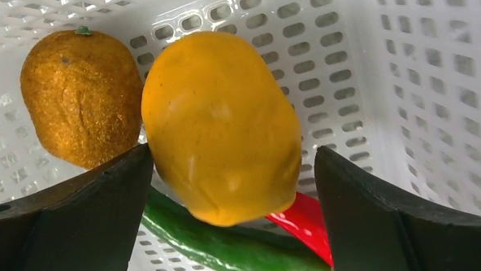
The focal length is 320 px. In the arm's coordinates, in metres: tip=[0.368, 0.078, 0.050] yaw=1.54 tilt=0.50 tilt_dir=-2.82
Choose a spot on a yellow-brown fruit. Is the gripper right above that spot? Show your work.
Yellow-brown fruit: pixel (80, 80)
Spot straight below the gripper: (231, 152)
Error right in the image ≈ -0.064 m
Error up in the image ≈ 0.034 m
Image right, in the arm's axes = (cos(yaw), sin(yaw)) = (cos(1.54), sin(1.54)) = (0.031, 1.000)
Image up, in the arm's axes = (-sin(yaw), cos(yaw)) = (-1.000, 0.031)
Move = error right × image right + error up × image up = -0.064 × (0.031, 1.000) + 0.034 × (-1.000, 0.031) = (-0.036, -0.063) m
Target = tip + move = (0.368, 0.078) + (-0.036, -0.063) = (0.332, 0.015) m
Distance to move = √((-0.036)² + (-0.063)²) = 0.073 m
Lined up (within 0.02 m)? 0.073 ≥ 0.02, so no
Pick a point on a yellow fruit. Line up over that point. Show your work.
Yellow fruit: pixel (221, 122)
Spot straight below the gripper: (231, 152)
Error right in the image ≈ 0.003 m
Error up in the image ≈ 0.028 m
Image right, in the arm's axes = (cos(yaw), sin(yaw)) = (cos(1.54), sin(1.54)) = (0.031, 1.000)
Image up, in the arm's axes = (-sin(yaw), cos(yaw)) = (-1.000, 0.031)
Move = error right × image right + error up × image up = 0.003 × (0.031, 1.000) + 0.028 × (-1.000, 0.031) = (-0.028, 0.004) m
Target = tip + move = (0.368, 0.078) + (-0.028, 0.004) = (0.340, 0.082) m
Distance to move = √((-0.028)² + 0.004²) = 0.028 m
Lined up before moving (within 0.02 m)? 0.028 ≥ 0.02, so no
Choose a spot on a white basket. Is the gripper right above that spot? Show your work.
White basket: pixel (369, 16)
Spot straight below the gripper: (231, 152)
Error right in the image ≈ 0.057 m
Error up in the image ≈ 0.059 m
Image right, in the arm's axes = (cos(yaw), sin(yaw)) = (cos(1.54), sin(1.54)) = (0.031, 1.000)
Image up, in the arm's axes = (-sin(yaw), cos(yaw)) = (-1.000, 0.031)
Move = error right × image right + error up × image up = 0.057 × (0.031, 1.000) + 0.059 × (-1.000, 0.031) = (-0.057, 0.059) m
Target = tip + move = (0.368, 0.078) + (-0.057, 0.059) = (0.311, 0.137) m
Distance to move = √((-0.057)² + 0.059²) = 0.082 m
Lined up (within 0.02 m)? 0.082 ≥ 0.02, so no
